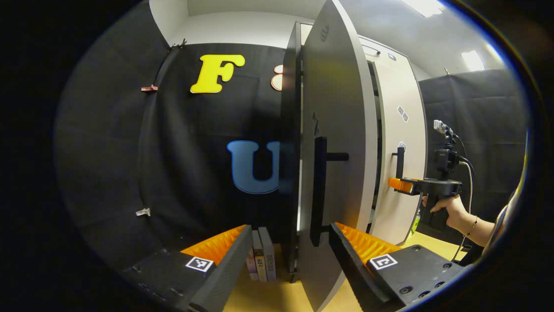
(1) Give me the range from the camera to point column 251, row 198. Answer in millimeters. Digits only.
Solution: 833
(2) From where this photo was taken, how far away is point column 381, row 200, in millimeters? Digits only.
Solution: 420
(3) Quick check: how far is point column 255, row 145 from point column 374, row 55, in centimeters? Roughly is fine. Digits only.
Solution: 74
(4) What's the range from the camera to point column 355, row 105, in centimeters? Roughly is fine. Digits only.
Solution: 15
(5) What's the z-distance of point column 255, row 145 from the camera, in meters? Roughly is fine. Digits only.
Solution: 0.83
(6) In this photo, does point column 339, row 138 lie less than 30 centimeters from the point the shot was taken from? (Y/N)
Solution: Y.
